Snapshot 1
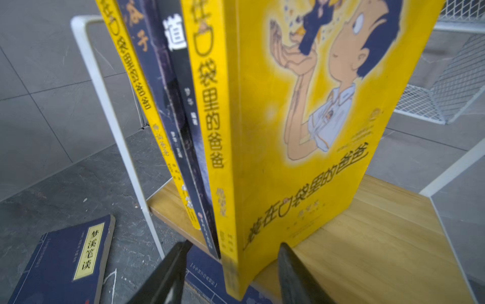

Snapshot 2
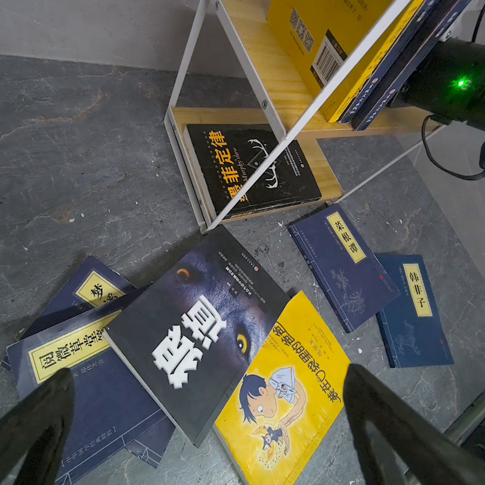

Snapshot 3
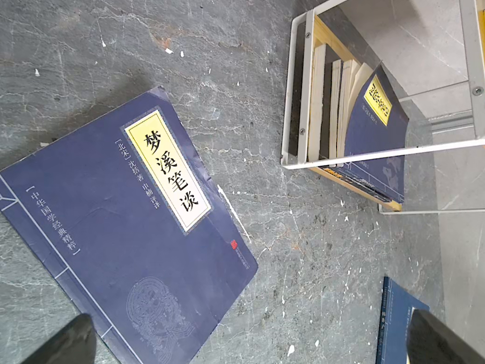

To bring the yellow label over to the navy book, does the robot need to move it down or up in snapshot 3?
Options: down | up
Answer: down
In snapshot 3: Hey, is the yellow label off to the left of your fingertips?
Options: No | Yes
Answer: Yes
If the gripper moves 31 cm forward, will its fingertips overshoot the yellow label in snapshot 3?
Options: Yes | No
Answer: Yes
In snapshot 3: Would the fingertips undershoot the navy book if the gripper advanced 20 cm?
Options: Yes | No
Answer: No
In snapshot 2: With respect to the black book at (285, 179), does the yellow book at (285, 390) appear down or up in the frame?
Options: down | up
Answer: down
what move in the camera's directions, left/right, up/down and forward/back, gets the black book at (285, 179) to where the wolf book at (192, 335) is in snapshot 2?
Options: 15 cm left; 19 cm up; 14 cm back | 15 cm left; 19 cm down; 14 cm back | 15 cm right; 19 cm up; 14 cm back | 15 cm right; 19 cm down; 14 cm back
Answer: 15 cm left; 19 cm down; 14 cm back
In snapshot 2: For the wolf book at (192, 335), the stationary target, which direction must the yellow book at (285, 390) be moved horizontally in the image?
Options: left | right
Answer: left
